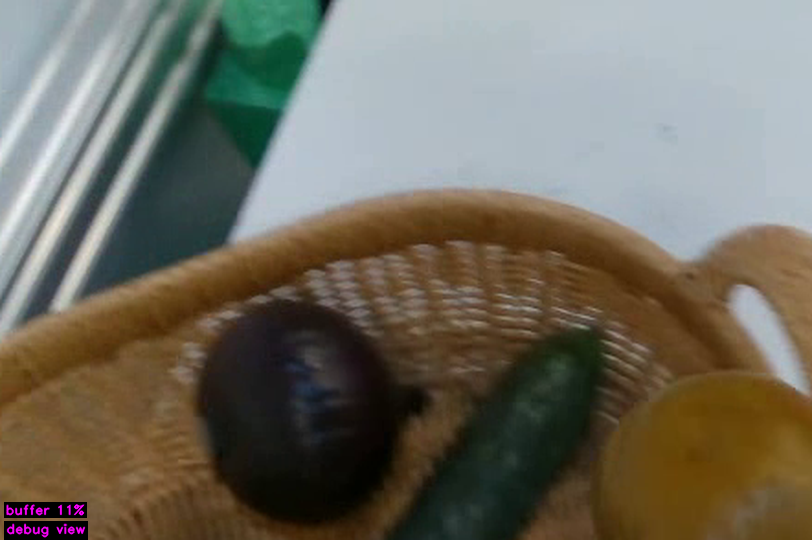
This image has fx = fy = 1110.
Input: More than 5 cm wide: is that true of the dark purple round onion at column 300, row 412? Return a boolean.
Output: True
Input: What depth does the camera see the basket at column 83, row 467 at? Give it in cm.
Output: 43.2 cm or so.
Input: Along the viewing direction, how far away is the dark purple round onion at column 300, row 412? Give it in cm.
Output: Around 37.7 cm.
